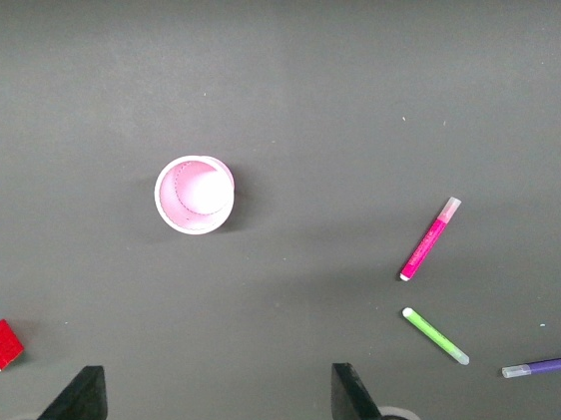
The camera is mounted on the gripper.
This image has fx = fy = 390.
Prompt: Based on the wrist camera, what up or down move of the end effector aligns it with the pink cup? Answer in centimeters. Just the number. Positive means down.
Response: -11.0

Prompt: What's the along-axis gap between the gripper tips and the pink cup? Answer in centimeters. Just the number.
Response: 37.8

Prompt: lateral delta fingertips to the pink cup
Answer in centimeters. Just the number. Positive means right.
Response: -5.7

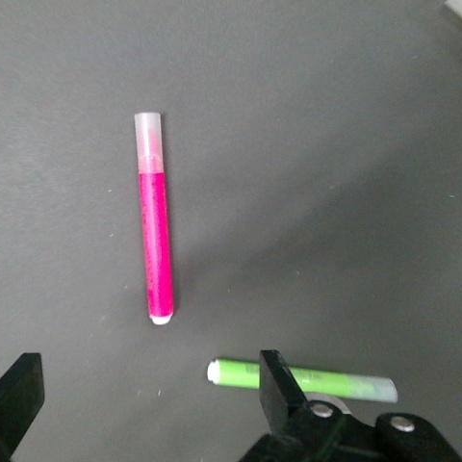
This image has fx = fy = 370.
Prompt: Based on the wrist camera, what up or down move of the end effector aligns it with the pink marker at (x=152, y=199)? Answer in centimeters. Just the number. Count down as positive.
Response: -7.8

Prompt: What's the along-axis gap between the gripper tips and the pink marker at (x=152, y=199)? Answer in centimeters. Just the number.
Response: 7.4

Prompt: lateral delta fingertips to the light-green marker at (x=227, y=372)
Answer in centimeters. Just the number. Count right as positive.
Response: 4.5

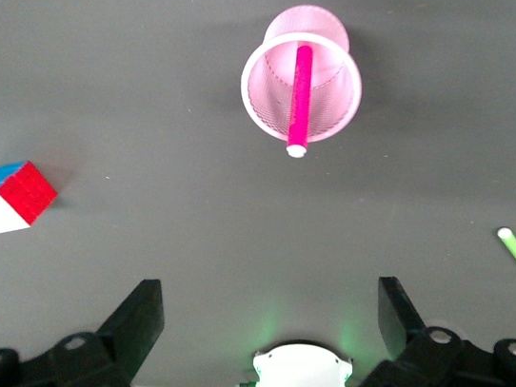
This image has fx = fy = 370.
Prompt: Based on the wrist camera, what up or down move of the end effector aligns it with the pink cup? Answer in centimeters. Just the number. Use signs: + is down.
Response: -12.2

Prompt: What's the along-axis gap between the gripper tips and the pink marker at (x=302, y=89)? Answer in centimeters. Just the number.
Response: 14.3

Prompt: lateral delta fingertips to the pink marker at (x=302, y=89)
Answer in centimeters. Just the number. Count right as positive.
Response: 1.6

